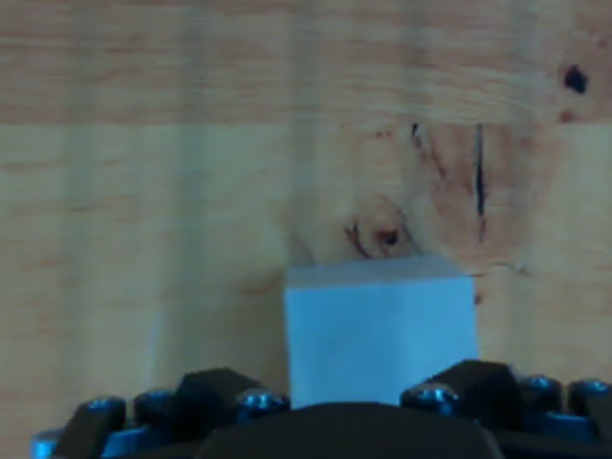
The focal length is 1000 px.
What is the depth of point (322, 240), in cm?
36.6
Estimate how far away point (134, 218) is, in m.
0.361
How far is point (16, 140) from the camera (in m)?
0.358
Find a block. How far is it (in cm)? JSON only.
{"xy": [380, 315], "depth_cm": 30.4}
